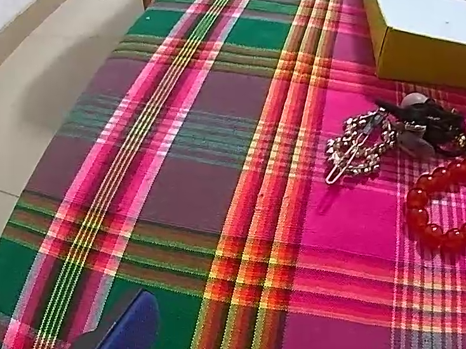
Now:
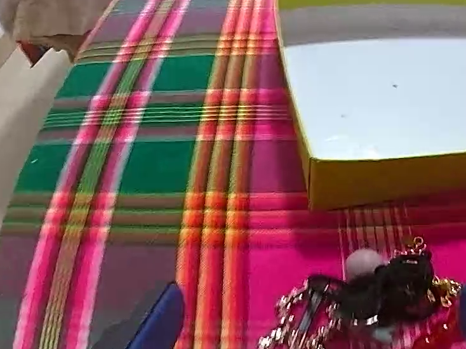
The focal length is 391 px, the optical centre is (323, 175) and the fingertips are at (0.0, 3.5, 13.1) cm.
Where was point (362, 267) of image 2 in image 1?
[415, 100]
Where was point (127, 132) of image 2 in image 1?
[233, 11]
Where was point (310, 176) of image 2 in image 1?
[383, 42]
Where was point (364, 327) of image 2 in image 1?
[411, 140]
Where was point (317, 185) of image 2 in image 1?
[386, 52]
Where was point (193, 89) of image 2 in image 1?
out of view
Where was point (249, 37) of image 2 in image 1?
out of view
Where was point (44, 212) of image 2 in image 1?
[155, 47]
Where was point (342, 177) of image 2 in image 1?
[404, 54]
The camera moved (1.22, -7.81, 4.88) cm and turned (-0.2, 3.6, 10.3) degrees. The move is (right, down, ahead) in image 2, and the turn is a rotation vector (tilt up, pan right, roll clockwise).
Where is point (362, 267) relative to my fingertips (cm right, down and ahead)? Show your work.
Same point in image 1: (415, 100)
Lens distortion: small
With the camera's turn undone = (415, 100) rotated by (0.2, -3.6, -10.3) degrees = (375, 87)
Disparity in y = 87 - 267 = -180 px
Pixels from centre = 87 - 175 = -88 px
Depth = (focal length * move down - pixels from centre * move ahead) / disparity = (391 * (-7.81) - (-88) * 4.88) / (-180) = (-3053.71 - (-429.44)) / (-180) = -2624.27 / (-180) = 14.6 cm
Right of the camera = (x - centre x) * depth / focal length = (362 - 323) * 14.6 / 391 = 1.5 cm
Down from the camera = (y - centre y) * depth / focal length = (267 - 175) * 14.6 / 391 = 3.4 cm
Offset = (right, down, depth) - fingertips = (1.5, 3.4, 14.6) - (0.0, 3.5, 13.1) = (1.5, -0.1, 1.5) cm
If I closed now, would that point be between the fingertips? maybe
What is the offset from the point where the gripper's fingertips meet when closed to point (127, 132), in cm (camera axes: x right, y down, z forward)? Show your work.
Same point in image 1: (233, 11)
Lens distortion: too large to triangulate
Estimated depth ~ 19.9 cm
Right of the camera ~ -11.0 cm
Down from the camera ~ -2.4 cm
Offset = (right, down, depth) - fingertips = (-11.0, -2.4, 19.9) - (0.0, 3.5, 13.1) = (-11.0, -5.9, 6.8) cm
If I closed now, would that point be between the fingertips? no
